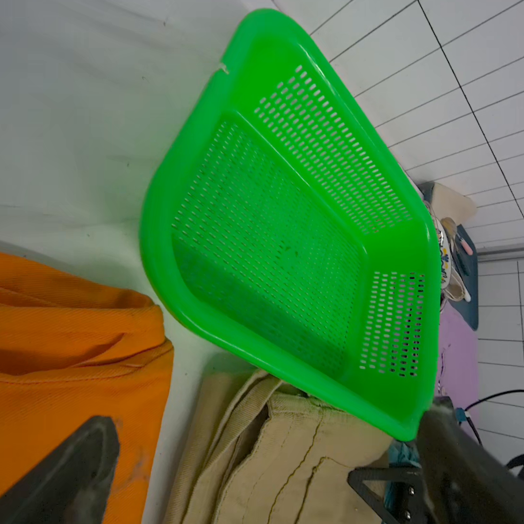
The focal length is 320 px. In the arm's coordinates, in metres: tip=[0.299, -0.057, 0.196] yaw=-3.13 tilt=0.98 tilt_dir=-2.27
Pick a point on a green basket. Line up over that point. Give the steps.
Green basket: pixel (291, 249)
Where the gripper would land: (246, 422)
Offset right in the image ≈ 0.224 m
Offset up in the image ≈ 0.100 m
Image right, in the arm's axes = (cos(yaw), sin(yaw)) = (cos(-3.13), sin(-3.13)) = (-1.000, -0.012)
Image up, in the arm's axes = (-sin(yaw), cos(yaw)) = (0.012, -1.000)
Move = offset right × image right + offset up × image up = 0.224 × (-1.000, -0.012) + 0.100 × (0.012, -1.000) = (-0.223, -0.103) m
Goal = tip + move = (0.299, -0.057) + (-0.223, -0.103) = (0.076, -0.160) m
Distance to move = √((-0.223)² + (-0.103)²) = 0.246 m
Lined up to begin with (within 0.02 m)? 0.246 ≥ 0.02, so no
